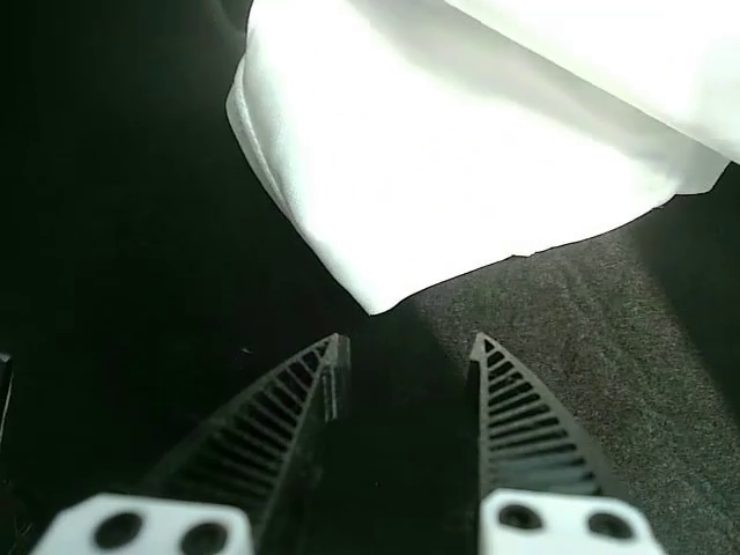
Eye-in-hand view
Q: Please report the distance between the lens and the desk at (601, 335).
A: ~9.1 inches
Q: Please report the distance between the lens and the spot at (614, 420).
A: ~9.7 inches
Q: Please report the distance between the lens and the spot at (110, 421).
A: ~9.6 inches
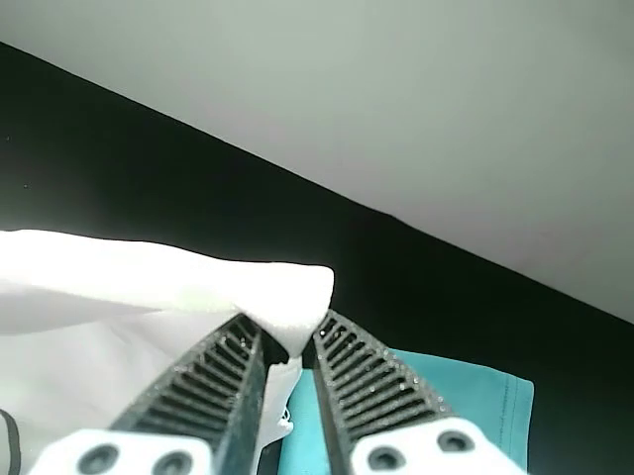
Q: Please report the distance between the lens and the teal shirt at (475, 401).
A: ~12.7 inches
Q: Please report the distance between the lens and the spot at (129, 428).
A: ~3.1 inches
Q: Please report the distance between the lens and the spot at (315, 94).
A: ~13.6 inches
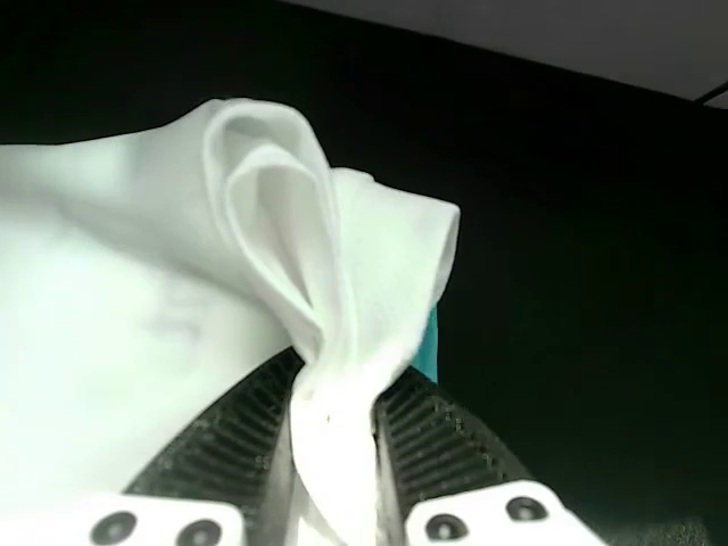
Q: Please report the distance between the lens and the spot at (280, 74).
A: ~10.4 inches
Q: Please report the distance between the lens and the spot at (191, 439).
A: ~3.7 inches
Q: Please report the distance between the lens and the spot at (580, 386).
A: ~10.6 inches
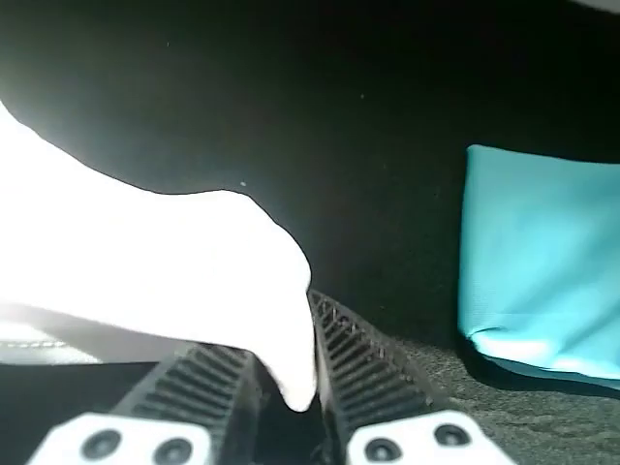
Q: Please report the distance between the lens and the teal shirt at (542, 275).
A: ~10.0 inches
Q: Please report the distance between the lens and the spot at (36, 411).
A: ~10.6 inches
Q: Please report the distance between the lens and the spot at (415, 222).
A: ~11.4 inches
